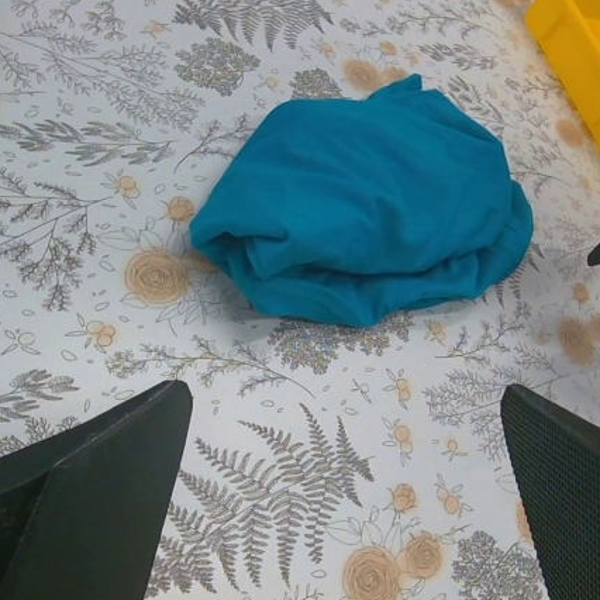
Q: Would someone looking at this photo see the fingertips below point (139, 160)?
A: yes
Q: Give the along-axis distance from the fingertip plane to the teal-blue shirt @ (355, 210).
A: 21.2 centimeters
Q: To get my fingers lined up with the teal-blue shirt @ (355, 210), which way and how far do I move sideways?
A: right: 0.6 centimeters
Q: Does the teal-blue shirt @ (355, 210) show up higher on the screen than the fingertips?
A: yes
